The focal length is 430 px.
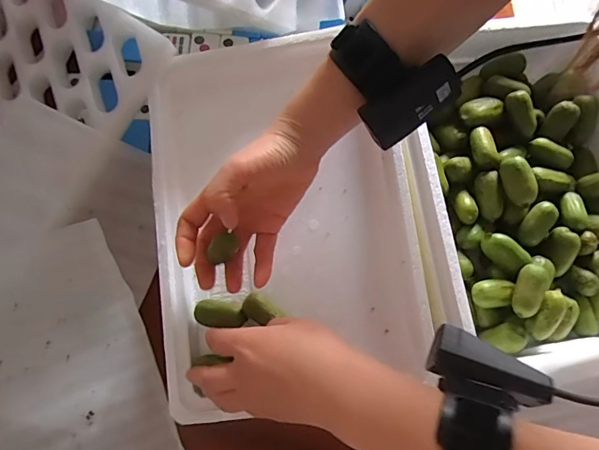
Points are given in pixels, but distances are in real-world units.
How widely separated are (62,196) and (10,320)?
117 mm

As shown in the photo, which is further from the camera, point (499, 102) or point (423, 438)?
point (499, 102)

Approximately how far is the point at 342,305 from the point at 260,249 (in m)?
0.094

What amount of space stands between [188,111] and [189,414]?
0.918 ft

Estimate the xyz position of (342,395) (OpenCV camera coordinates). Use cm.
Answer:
(2.6, 10.2, 25.9)

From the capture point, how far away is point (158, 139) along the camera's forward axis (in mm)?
412

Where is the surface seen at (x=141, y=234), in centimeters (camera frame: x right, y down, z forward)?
(-16.3, 1.0, 44.3)

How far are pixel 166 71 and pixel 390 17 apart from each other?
217 millimetres

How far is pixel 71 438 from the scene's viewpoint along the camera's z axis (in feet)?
1.229

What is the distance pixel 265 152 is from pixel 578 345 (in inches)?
12.74

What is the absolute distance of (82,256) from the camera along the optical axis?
39.2 centimetres

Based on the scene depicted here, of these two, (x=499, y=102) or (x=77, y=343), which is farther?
(x=499, y=102)

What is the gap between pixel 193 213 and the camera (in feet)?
1.158

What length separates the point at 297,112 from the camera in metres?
0.325

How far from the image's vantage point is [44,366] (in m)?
0.380

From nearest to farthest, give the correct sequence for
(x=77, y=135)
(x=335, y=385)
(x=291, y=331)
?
(x=335, y=385)
(x=291, y=331)
(x=77, y=135)

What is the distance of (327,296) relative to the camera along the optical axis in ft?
1.295

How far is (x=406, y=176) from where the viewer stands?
38.1 cm

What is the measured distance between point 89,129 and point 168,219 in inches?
3.95

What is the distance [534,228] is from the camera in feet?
1.320

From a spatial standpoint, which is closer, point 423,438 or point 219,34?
point 423,438

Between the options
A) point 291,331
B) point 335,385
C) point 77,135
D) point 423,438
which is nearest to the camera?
point 423,438

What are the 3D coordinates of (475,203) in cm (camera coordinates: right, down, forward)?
(16.7, -2.1, 40.8)
